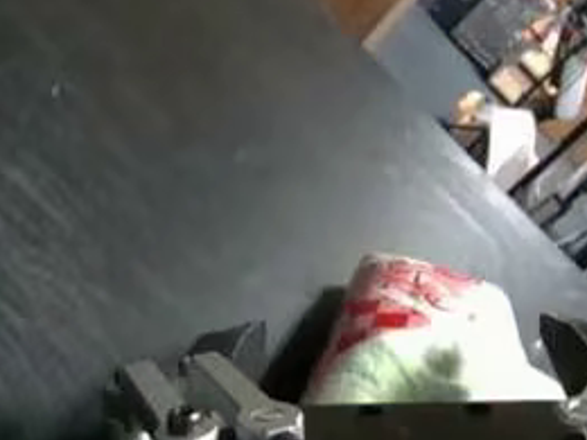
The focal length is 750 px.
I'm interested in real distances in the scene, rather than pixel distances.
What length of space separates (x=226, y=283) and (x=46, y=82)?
91mm

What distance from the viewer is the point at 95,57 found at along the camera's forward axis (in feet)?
0.95

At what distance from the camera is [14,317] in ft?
0.60

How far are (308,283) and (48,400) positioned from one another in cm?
12.9

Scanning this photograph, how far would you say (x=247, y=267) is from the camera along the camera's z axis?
0.27 meters

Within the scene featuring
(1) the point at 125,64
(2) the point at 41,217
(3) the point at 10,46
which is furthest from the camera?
(1) the point at 125,64

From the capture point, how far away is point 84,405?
18.2cm

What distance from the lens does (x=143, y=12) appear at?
34.7 centimetres

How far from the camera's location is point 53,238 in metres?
0.21

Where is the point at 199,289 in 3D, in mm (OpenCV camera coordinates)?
(-28, 21, 239)

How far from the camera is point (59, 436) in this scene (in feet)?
0.56

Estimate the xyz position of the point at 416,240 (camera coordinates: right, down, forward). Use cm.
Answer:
(6.7, 1.1, 39.5)

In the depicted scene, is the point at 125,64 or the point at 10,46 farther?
the point at 125,64

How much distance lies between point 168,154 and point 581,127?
306.7 centimetres

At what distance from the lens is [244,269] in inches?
10.44

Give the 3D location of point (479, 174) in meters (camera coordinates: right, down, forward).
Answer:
(0.146, -0.035, 0.568)

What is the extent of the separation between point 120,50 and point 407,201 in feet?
0.62

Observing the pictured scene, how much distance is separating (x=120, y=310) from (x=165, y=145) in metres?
0.09

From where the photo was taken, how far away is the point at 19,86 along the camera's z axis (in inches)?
9.63

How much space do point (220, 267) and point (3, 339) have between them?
0.09m

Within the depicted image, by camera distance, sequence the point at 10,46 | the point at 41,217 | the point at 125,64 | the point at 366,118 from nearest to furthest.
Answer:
the point at 41,217, the point at 10,46, the point at 125,64, the point at 366,118

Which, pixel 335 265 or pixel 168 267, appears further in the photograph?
pixel 335 265

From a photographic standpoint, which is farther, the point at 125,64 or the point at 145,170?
the point at 125,64
